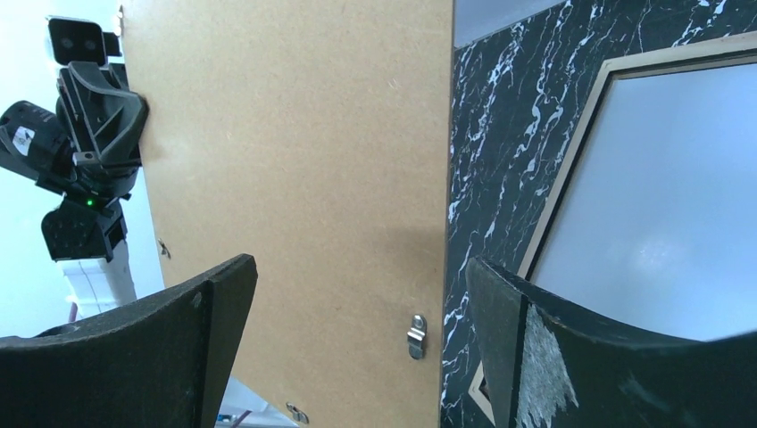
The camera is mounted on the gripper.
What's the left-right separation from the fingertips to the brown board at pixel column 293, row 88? 0.032 m left, more or less.
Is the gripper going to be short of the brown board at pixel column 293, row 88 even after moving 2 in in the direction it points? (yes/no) Yes.
